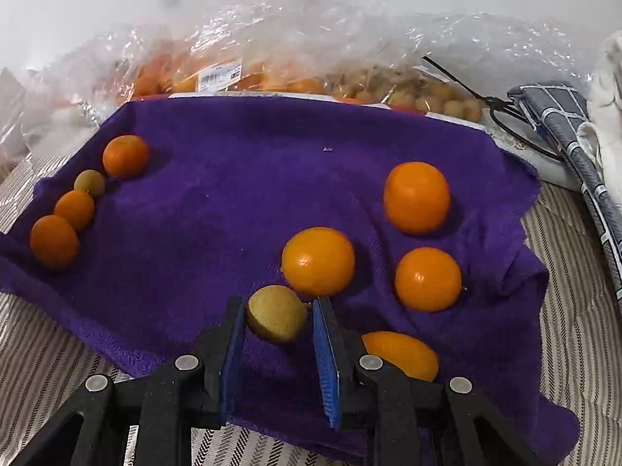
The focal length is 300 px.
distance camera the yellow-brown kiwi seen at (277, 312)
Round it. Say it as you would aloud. eleven centimetres
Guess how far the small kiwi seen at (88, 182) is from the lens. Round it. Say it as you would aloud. twenty-one centimetres
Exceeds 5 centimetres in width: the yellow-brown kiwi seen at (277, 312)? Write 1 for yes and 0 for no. 0
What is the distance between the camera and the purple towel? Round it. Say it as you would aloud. twenty-one centimetres
